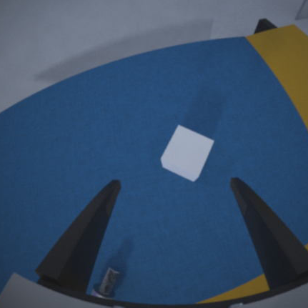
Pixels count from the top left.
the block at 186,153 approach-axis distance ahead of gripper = 0.06 metres
